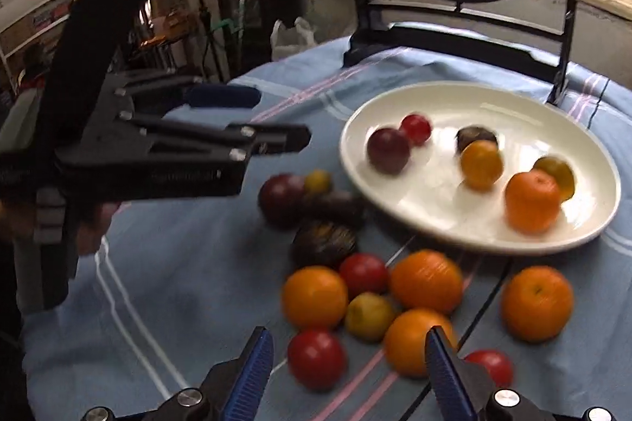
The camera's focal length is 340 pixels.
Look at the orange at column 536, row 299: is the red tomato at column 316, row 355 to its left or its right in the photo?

Left.

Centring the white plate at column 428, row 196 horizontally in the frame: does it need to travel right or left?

Left.

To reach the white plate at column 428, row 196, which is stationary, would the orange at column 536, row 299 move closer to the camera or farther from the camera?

Farther.

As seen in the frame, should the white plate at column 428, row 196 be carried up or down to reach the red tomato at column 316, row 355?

Down.

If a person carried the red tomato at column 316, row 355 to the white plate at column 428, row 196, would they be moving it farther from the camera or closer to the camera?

Farther.

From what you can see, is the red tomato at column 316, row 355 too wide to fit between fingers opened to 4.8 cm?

No.

